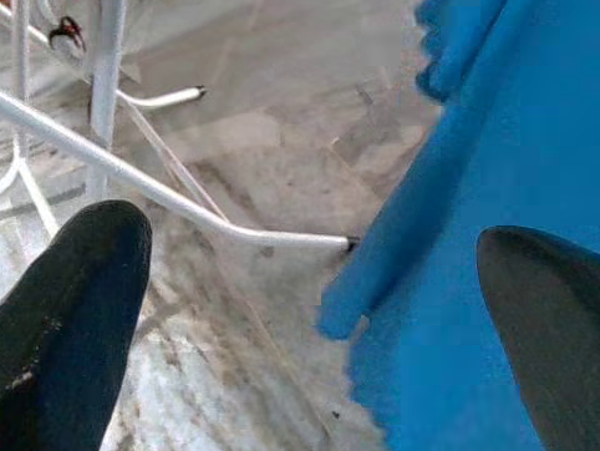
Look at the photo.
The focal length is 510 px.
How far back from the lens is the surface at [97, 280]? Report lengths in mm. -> About 72 millimeters from the camera.
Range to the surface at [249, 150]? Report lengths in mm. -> Maybe 1060 millimeters.
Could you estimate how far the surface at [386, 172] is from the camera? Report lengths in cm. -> Somewhere near 100 centimeters.
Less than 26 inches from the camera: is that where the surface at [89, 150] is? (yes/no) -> yes
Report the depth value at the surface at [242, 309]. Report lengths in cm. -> It's about 85 centimeters away.
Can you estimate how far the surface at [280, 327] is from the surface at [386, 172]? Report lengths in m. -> 0.38 meters or so.
